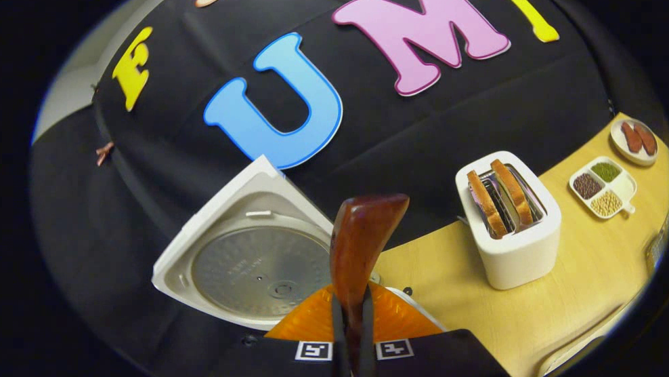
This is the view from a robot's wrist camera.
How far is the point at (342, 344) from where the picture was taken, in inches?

Roughly 2.7 inches from the viewpoint.

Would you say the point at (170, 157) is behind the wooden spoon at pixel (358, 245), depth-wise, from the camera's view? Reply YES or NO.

YES.

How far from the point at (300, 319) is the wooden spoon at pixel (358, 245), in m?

Around 0.054 meters.

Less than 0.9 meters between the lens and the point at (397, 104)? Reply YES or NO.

YES.

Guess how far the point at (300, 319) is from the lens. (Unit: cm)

It's about 8.9 centimeters away.

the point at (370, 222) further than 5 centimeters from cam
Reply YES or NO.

YES.

